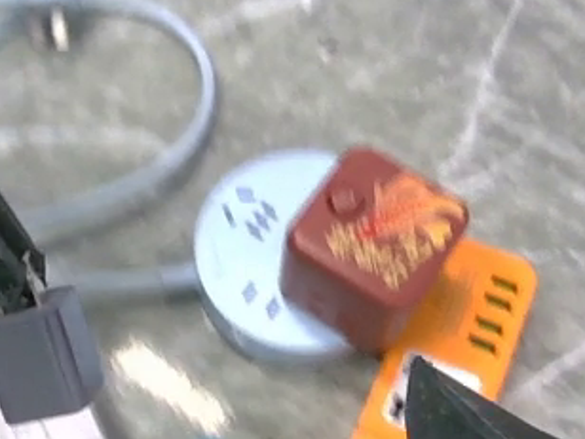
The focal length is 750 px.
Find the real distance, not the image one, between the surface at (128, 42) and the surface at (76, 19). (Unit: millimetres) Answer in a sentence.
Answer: The real-world distance between the surface at (128, 42) and the surface at (76, 19) is approximately 35 mm.
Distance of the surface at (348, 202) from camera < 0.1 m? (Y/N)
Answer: N
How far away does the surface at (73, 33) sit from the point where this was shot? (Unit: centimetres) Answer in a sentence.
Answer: Relative to the camera, the surface at (73, 33) sits at a depth of 43.4 cm.
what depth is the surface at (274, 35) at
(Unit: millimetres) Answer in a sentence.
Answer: Seen from the camera, the surface at (274, 35) lies at a depth of 441 mm.
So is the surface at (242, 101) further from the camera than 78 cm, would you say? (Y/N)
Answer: N
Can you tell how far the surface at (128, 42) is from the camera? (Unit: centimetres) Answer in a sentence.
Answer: The camera is separated from the surface at (128, 42) by 43.3 cm.
